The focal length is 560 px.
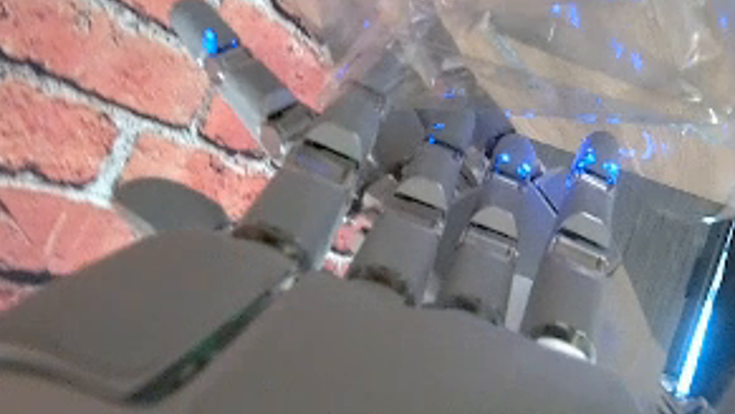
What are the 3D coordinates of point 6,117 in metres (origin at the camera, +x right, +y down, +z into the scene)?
(-0.239, -0.060, 0.468)

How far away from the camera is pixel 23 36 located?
17.94 inches

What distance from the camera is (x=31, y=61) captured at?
465 mm

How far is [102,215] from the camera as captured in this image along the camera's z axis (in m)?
0.547

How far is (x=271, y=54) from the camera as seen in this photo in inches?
23.78

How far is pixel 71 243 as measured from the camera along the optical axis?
0.539 m

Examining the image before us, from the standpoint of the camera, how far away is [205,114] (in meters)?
0.580

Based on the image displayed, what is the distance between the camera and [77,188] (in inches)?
20.65

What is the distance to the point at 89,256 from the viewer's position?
1.814ft

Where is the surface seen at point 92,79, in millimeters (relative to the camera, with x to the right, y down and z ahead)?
(-201, -93, 499)

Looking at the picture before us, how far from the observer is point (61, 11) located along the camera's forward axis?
0.464 m
